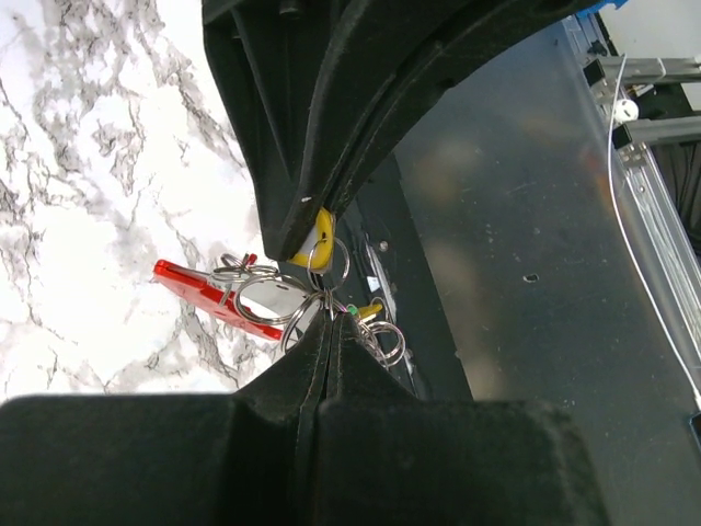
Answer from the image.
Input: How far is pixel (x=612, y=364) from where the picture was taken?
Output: 53.2 centimeters
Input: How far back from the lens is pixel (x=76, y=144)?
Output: 37.1 centimeters
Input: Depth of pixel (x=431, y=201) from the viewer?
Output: 49.2 centimeters
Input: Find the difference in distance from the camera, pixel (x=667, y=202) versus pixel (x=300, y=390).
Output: 57.8 centimeters
